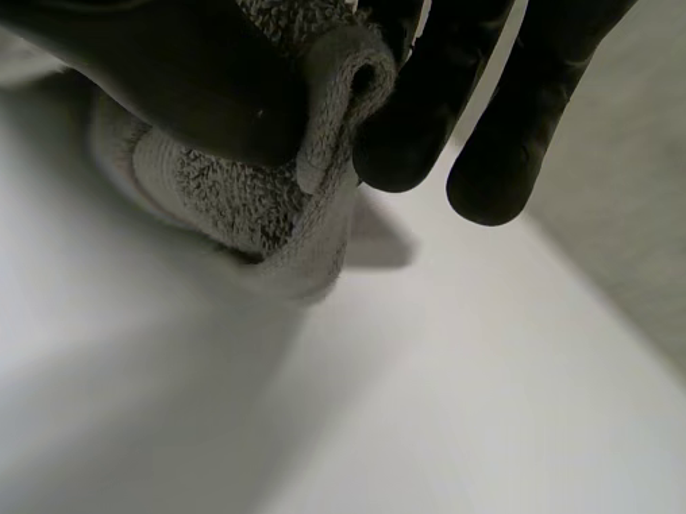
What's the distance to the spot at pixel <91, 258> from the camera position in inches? 8.9 inches
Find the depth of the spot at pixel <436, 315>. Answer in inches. 14.3 inches
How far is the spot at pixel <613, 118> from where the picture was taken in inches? 22.5 inches
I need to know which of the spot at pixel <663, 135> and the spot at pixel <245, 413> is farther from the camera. The spot at pixel <663, 135>
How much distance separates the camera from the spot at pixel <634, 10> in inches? 21.1 inches
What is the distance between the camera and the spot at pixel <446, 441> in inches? 11.4 inches
